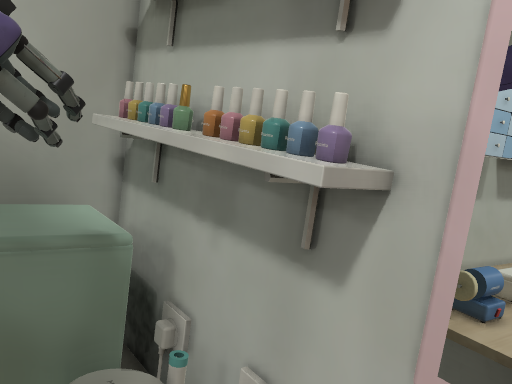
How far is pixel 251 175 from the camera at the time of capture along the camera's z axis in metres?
0.658

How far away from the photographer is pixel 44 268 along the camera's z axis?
2.197ft

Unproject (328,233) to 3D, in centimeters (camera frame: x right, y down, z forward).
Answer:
(8.3, 4.7, 53.9)

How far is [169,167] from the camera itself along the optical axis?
0.854 meters

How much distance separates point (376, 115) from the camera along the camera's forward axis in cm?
48.9

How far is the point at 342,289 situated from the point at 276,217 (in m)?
0.137

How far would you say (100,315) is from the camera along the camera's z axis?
2.413 feet

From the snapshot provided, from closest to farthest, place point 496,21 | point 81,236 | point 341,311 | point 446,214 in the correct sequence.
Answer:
point 496,21
point 446,214
point 341,311
point 81,236

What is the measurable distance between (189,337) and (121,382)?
18.8 cm

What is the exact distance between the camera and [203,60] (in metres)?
0.767

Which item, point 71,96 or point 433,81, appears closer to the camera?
point 433,81

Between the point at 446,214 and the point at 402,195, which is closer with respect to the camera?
the point at 446,214

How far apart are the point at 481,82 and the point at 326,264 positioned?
0.835 ft

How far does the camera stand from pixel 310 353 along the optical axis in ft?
1.831

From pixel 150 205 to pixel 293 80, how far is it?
0.440m

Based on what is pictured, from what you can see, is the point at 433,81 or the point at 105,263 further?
the point at 105,263

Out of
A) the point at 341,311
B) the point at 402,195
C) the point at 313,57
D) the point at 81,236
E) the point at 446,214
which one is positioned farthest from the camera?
the point at 81,236

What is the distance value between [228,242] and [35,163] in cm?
46.2

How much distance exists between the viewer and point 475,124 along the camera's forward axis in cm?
38.7

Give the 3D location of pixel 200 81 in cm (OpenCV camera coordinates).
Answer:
(-9.1, -18.1, 77.3)

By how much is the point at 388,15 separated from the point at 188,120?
0.332m

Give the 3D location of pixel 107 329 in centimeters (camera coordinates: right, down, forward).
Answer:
(-23.5, 21.8, 74.7)

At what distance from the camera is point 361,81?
50.6cm
